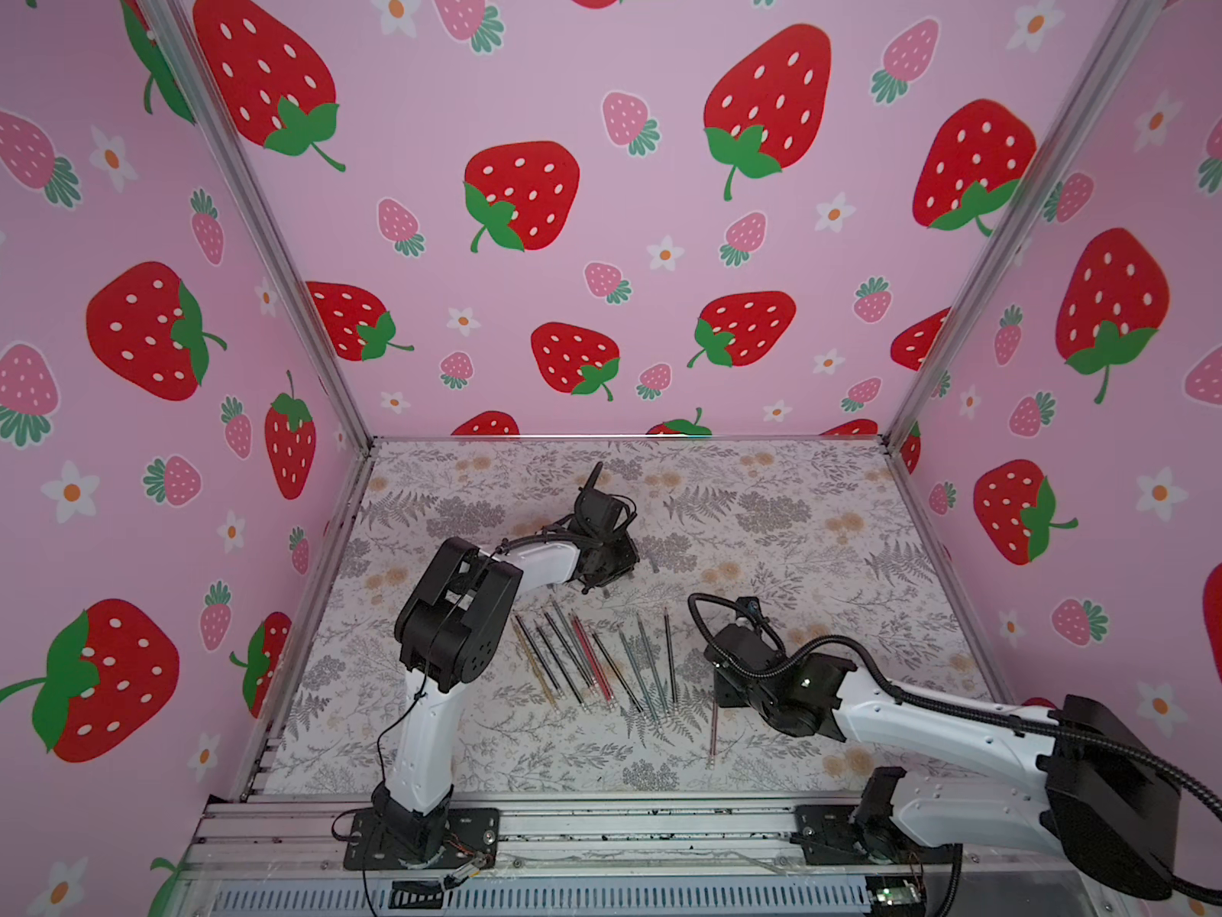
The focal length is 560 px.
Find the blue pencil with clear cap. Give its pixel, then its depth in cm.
(585, 665), 91.2 cm
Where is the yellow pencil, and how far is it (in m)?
(521, 634), 0.947 m
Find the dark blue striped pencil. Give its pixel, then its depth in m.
(537, 626), 0.962 m
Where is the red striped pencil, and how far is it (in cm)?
(606, 685), 88.9 cm
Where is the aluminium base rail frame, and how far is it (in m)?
(254, 854), 0.752 m
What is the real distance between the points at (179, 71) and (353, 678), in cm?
87.7
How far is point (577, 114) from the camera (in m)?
0.800
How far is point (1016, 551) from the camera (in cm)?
91.3
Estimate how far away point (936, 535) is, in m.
1.133
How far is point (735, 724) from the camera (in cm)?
85.7
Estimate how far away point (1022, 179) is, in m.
0.859
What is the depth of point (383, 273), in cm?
97.0
